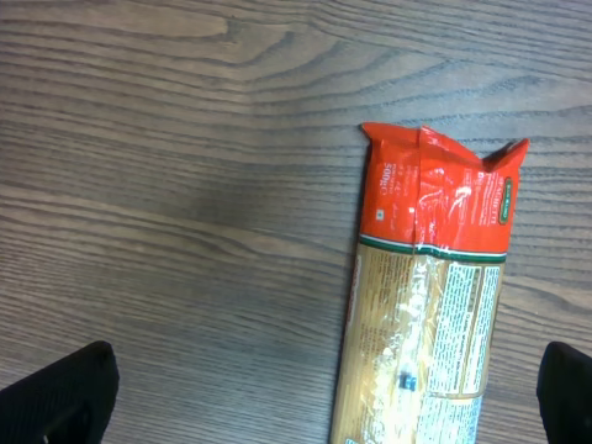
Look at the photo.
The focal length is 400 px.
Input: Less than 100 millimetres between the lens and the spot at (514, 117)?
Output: no
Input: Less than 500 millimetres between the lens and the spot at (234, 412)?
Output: yes
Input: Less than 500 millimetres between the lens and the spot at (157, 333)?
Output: yes
